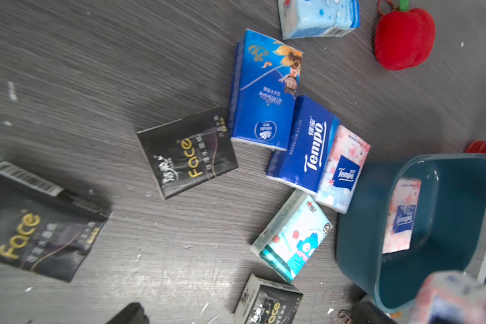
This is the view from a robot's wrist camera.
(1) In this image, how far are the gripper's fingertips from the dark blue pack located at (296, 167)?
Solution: The dark blue pack located at (296, 167) is 0.131 metres away.
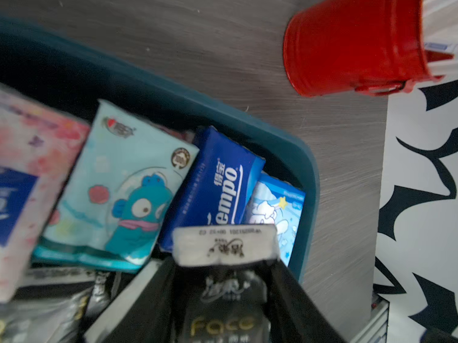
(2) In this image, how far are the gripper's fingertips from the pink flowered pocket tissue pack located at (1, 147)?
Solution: The pink flowered pocket tissue pack located at (1, 147) is 0.099 metres away.
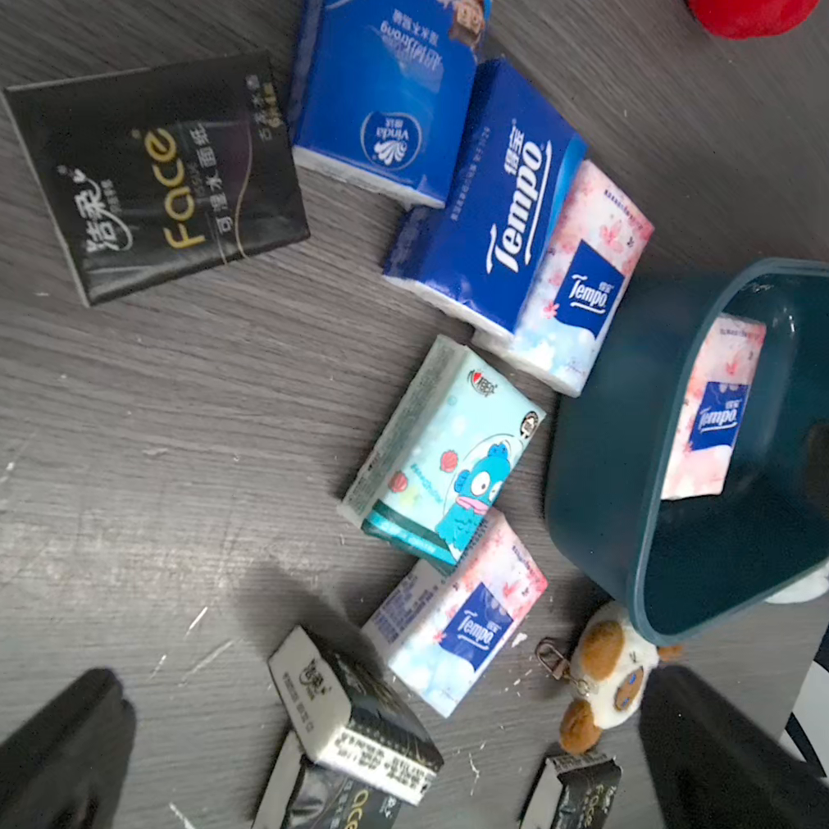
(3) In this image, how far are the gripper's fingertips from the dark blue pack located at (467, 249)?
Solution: The dark blue pack located at (467, 249) is 0.131 metres away.
